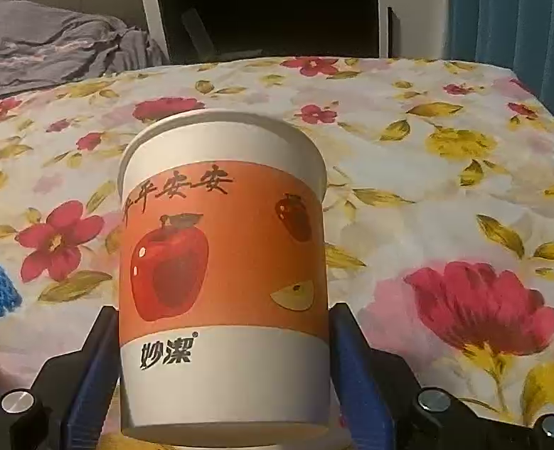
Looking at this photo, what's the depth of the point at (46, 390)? It's about 7.5 cm away.
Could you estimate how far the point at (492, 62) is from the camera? Somewhere near 84.6 cm.
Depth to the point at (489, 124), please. Roughly 36.3 cm.
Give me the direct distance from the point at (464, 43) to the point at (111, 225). It comes to 108.1 cm.
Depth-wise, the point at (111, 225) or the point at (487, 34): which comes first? Should be the point at (111, 225).
